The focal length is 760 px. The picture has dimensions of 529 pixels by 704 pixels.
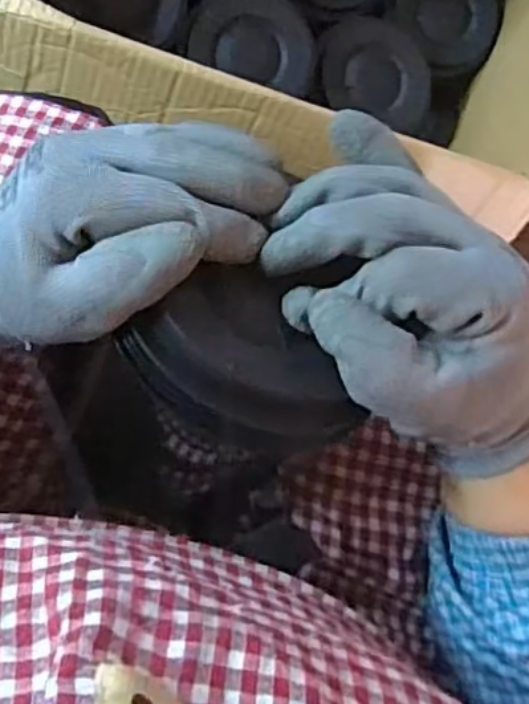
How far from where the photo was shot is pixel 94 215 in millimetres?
261

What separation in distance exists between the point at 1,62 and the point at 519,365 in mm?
398

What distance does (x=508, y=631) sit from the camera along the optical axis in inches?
13.34

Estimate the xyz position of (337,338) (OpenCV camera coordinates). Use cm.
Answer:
(2.5, -0.7, 27.7)

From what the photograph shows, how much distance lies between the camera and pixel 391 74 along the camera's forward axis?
0.709 metres

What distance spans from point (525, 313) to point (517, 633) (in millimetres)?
127

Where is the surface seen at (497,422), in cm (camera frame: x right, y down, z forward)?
(8.8, 2.3, 31.6)

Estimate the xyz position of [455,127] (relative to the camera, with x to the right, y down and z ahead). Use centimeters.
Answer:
(19.7, -23.4, 78.5)

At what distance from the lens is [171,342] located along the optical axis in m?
0.276

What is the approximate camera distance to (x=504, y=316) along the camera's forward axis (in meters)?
0.289

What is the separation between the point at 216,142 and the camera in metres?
0.293

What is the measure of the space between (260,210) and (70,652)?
160 millimetres

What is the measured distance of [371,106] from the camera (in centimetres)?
69.7

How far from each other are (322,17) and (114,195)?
20.75 inches

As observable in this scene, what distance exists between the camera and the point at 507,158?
2.364 feet

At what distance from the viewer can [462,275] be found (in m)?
0.282

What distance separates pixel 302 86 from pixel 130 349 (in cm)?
45.0

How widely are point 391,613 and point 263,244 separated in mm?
224
